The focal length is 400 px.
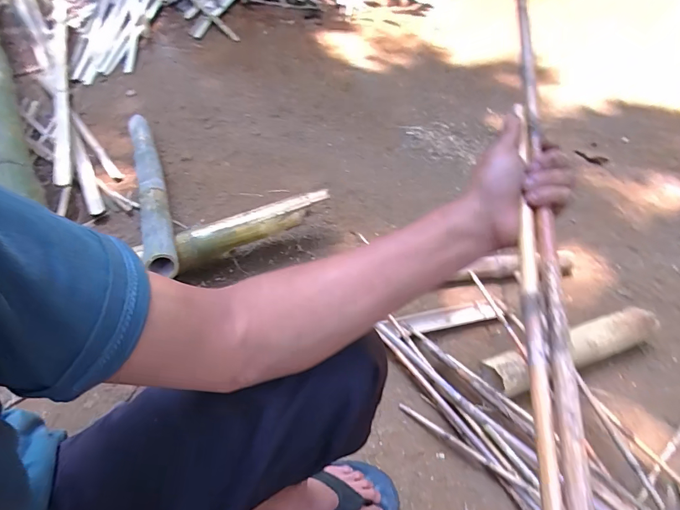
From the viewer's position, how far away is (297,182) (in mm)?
1430

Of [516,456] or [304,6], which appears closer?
[516,456]

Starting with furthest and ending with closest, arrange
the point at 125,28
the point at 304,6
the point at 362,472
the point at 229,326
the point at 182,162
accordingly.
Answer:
the point at 304,6 → the point at 125,28 → the point at 182,162 → the point at 362,472 → the point at 229,326

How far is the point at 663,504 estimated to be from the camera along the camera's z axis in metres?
0.737

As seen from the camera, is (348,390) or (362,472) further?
(362,472)

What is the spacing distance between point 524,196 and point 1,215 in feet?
1.227

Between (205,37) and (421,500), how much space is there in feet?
7.789

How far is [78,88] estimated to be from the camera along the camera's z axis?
1.777 metres

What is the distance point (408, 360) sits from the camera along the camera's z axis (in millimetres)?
908

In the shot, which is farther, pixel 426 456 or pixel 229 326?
pixel 426 456

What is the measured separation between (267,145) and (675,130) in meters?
1.682

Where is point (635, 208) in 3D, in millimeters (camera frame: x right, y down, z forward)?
(1031, -163, 1395)

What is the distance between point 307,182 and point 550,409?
4.009 feet

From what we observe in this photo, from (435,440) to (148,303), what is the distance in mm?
738

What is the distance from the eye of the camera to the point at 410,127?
5.627 ft

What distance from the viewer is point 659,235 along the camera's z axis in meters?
1.318

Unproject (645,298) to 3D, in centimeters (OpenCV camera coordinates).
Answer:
(87.0, 12.4, 113.7)

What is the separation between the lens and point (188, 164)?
1.446 meters

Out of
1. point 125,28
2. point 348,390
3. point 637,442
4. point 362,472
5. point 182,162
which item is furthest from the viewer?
point 125,28

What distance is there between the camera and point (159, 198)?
105.2 centimetres

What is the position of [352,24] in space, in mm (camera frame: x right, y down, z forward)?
(78, -1414, 2443)

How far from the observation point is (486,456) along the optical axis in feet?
2.552

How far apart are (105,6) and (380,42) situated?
155.3 centimetres
